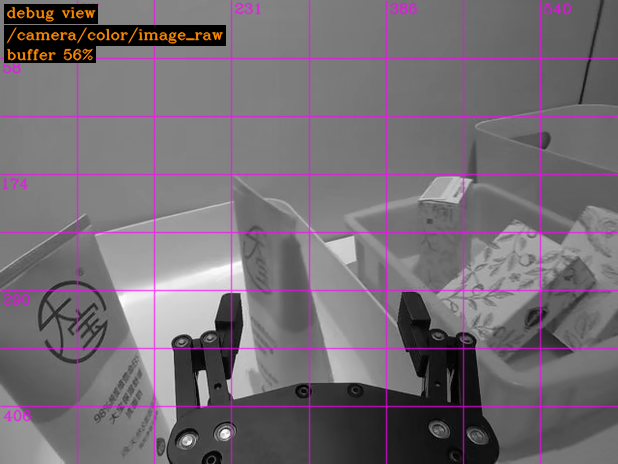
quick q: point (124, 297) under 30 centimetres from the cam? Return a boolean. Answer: false
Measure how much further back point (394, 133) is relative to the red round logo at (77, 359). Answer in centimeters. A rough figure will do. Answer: 29 centimetres farther.
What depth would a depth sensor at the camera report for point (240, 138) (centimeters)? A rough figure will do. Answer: Depth: 41 centimetres.
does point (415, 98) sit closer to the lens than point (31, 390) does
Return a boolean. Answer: false
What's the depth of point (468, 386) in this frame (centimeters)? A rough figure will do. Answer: 14 centimetres.
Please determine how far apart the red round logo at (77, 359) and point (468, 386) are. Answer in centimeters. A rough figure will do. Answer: I'd say 17 centimetres.
